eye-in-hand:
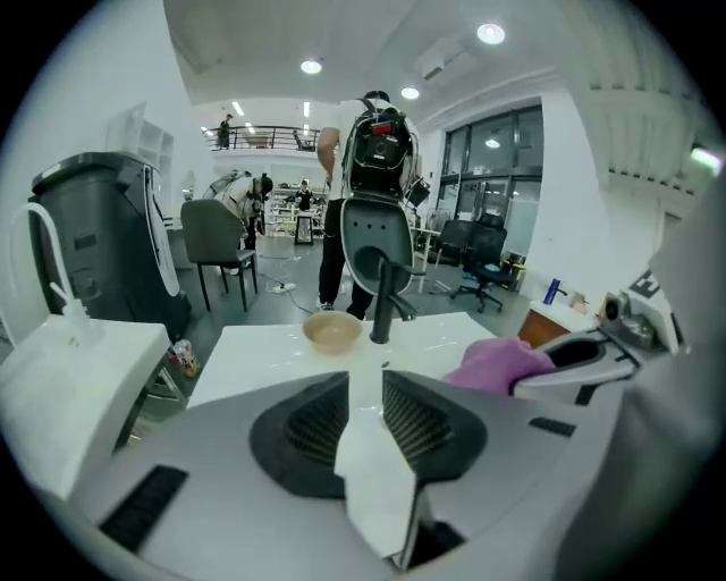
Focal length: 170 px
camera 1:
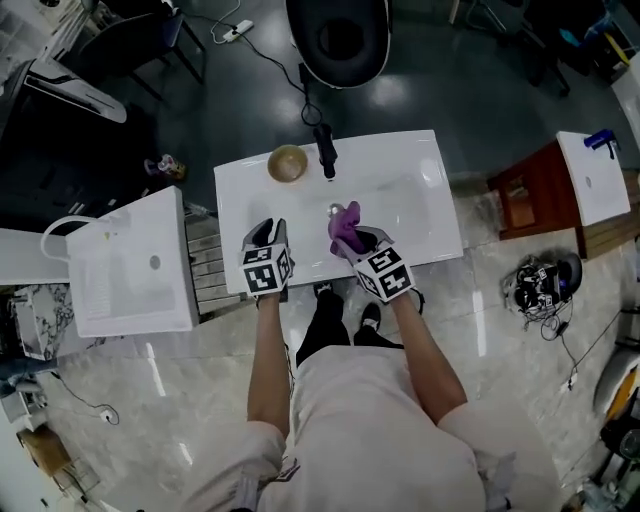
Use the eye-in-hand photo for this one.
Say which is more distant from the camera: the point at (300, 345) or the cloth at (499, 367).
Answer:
Comparing the cloth at (499, 367) and the point at (300, 345), the more distant object is the point at (300, 345).
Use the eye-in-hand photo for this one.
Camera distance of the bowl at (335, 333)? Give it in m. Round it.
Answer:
The scene depth at the bowl at (335, 333) is 0.35 metres.
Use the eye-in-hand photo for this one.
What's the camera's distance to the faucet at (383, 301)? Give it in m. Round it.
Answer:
The faucet at (383, 301) lies at roughly 0.32 metres from the camera.
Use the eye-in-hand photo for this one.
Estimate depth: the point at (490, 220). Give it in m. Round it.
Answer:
Seen from the camera, the point at (490, 220) lies at a depth of 1.73 metres.
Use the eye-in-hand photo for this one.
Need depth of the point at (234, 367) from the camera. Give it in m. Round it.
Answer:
Seen from the camera, the point at (234, 367) lies at a depth of 0.23 metres.
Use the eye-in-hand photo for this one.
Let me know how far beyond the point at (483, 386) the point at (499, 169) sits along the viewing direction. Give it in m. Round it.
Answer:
The point at (499, 169) sits deeper in the scene than the point at (483, 386), by 2.72 metres.
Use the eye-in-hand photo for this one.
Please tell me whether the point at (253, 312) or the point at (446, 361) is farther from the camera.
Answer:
Between the point at (253, 312) and the point at (446, 361), the one lying at greater depth is the point at (253, 312).
